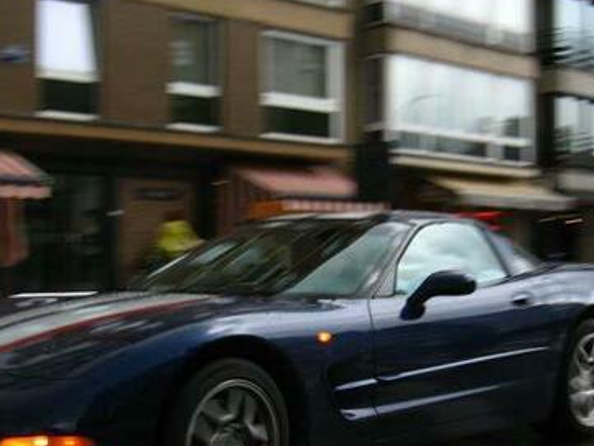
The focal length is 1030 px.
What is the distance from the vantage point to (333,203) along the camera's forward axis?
21.9m

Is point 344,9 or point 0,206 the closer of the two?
point 0,206

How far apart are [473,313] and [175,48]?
653 inches

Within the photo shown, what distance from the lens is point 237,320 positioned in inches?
168

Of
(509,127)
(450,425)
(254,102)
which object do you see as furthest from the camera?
(509,127)

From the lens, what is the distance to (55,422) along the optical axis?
3602 mm

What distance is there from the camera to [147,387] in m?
3.83

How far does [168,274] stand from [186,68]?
16.2 meters

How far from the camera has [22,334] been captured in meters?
4.08

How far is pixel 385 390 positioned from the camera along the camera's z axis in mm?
4769

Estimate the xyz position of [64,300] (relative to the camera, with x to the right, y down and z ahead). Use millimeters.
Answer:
(-1108, 369, 4847)

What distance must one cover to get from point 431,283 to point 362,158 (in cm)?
1242

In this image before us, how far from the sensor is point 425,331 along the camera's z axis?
504cm

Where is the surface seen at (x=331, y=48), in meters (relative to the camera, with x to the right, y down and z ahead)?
(0.79, -4.06, 24.27)

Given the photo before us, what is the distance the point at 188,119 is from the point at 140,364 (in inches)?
690

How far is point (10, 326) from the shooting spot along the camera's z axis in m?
4.26

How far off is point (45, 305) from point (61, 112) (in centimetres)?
1495

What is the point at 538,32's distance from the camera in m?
30.8

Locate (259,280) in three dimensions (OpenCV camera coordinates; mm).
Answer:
(-185, 281, 5021)

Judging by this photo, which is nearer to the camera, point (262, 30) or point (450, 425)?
point (450, 425)

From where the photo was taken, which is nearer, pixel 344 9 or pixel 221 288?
pixel 221 288

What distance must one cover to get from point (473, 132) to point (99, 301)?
77.7 ft

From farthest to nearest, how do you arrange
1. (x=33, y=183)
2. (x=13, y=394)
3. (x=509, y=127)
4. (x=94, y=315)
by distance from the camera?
1. (x=509, y=127)
2. (x=33, y=183)
3. (x=94, y=315)
4. (x=13, y=394)
